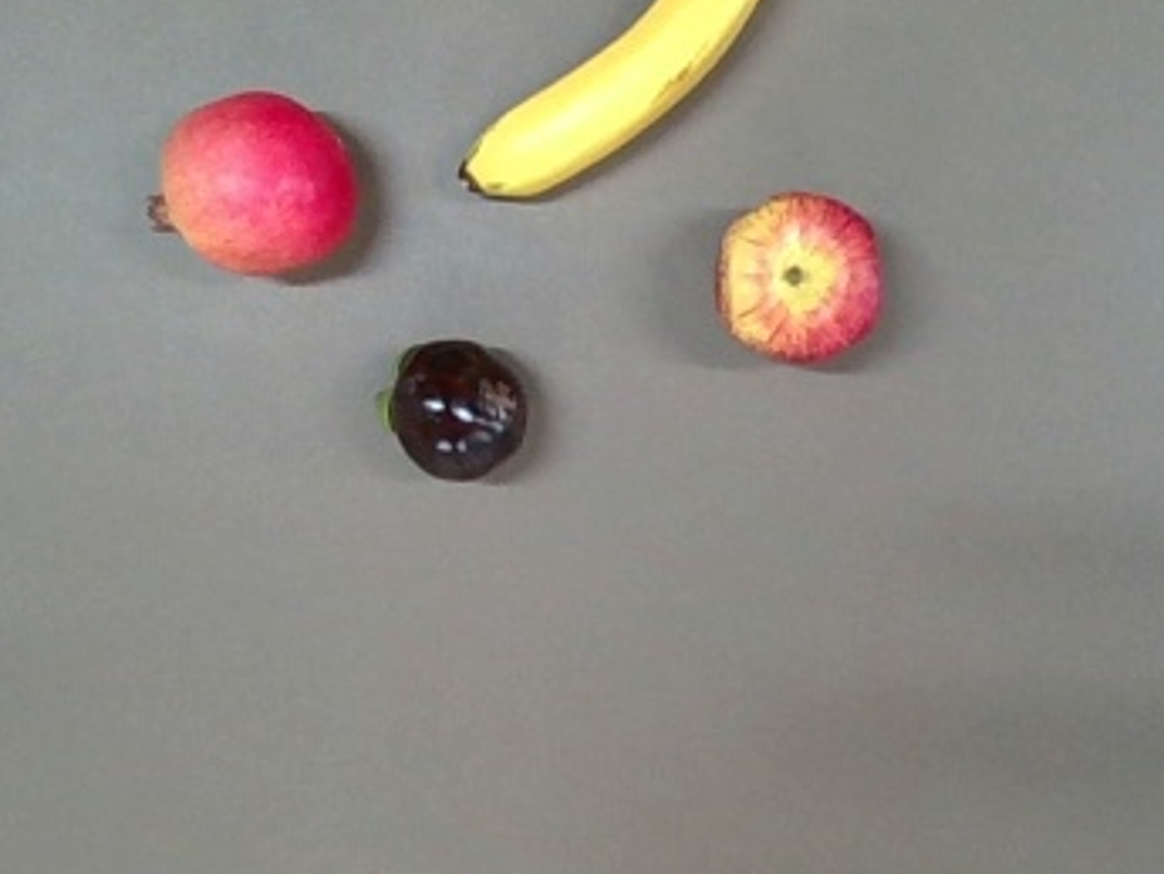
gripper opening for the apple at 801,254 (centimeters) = 6
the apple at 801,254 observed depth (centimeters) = 53
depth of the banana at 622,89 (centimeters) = 54
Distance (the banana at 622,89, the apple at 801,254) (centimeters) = 10
